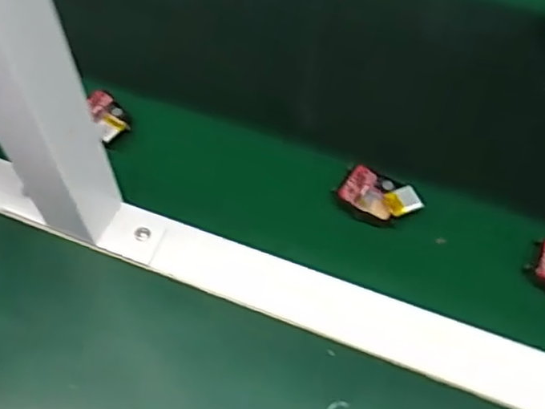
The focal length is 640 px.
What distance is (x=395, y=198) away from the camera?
17.22 inches

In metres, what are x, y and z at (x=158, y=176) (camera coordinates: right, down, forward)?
(-0.092, -0.022, 0.513)

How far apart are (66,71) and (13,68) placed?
0.136 feet

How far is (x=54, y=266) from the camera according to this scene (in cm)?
54.0

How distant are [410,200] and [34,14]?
262 millimetres

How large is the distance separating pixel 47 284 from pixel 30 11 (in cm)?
30.4

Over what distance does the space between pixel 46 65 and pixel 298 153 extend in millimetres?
266

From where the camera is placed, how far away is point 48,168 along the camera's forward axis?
0.359 meters

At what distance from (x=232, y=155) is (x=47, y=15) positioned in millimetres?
242

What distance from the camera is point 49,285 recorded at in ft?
1.786

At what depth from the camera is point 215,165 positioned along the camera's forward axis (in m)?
0.530

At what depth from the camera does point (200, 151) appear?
20.91 inches

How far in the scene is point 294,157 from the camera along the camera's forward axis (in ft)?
1.790

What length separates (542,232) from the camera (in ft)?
1.448

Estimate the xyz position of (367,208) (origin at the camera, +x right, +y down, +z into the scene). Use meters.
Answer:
(0.066, 0.003, 0.451)

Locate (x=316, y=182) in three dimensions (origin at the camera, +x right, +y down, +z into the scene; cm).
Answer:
(3.6, -1.7, 53.6)

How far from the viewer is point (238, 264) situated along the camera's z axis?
43.6 cm
